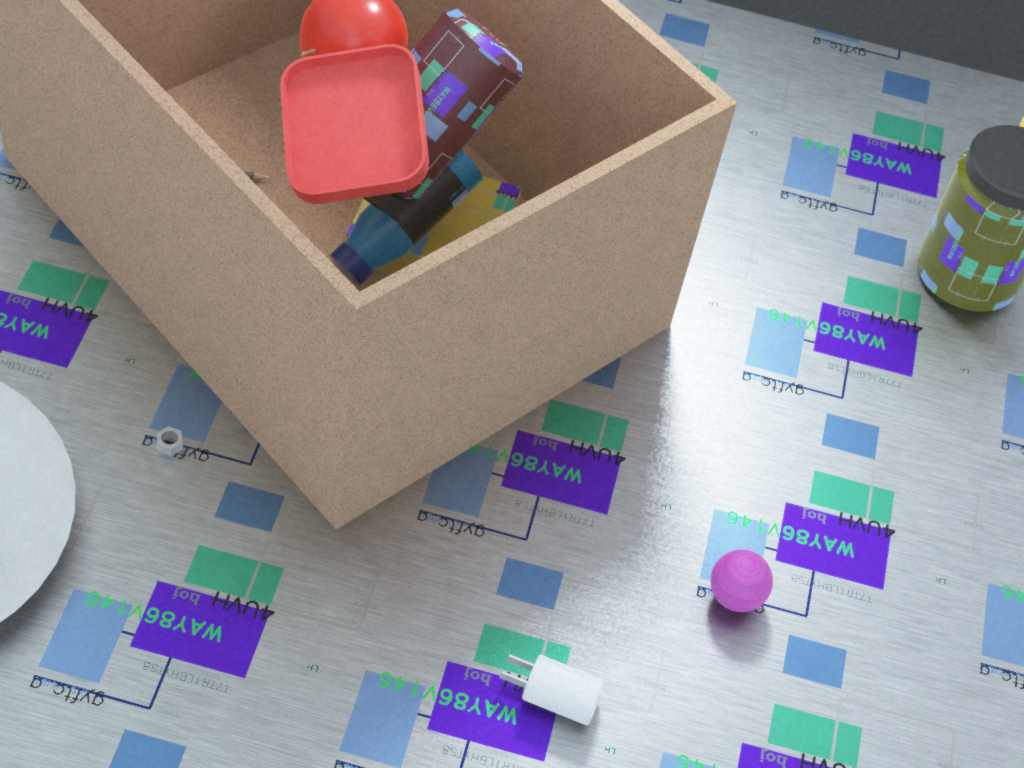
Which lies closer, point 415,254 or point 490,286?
point 490,286

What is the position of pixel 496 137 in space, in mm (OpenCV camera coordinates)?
(-12, -183, 1402)

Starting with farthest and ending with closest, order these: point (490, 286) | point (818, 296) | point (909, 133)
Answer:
point (909, 133) → point (818, 296) → point (490, 286)

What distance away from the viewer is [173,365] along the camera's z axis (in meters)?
1.28

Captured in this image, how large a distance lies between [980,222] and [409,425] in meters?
0.44

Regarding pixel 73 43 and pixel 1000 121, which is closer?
pixel 73 43

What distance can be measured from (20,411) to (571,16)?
0.45 meters

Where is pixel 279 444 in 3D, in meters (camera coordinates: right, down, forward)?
(-0.150, 0.039, 1.221)

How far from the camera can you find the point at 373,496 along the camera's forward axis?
3.993ft

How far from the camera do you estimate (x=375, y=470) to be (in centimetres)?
119.3

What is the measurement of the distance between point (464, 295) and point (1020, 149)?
0.46 metres

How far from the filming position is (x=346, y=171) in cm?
119.2

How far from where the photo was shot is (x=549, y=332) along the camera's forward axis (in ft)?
4.03

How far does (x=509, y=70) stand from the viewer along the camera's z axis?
1.22m

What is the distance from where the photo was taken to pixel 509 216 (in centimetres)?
109.9

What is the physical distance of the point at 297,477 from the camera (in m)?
1.22

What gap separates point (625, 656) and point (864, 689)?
15.3 centimetres
